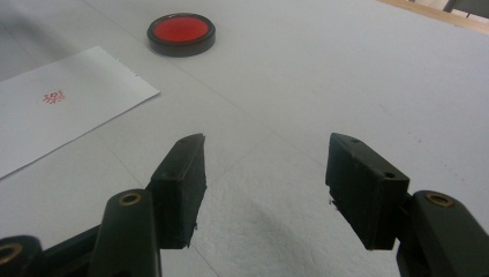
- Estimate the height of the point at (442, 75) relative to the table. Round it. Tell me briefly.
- Its height is 0 inches.
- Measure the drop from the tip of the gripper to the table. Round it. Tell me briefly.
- The drop is 2 inches.
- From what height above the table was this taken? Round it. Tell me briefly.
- It's 5 inches up.
